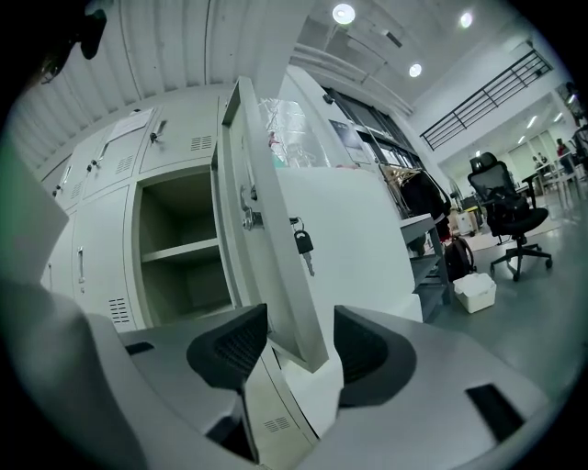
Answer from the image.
| closer one (the surface at (329, 112), the surface at (294, 145)) | The surface at (294, 145). |
| distance from camera to the surface at (401, 126) | 370 centimetres. |
| the surface at (395, 140) z-depth | 300 centimetres. |
| the surface at (190, 161) z-depth | 33 centimetres. |
| real distance the surface at (395, 140) to the surface at (232, 183) | 480 centimetres. |
| Euclidean distance the surface at (294, 145) to the surface at (409, 140) | 602 centimetres. |
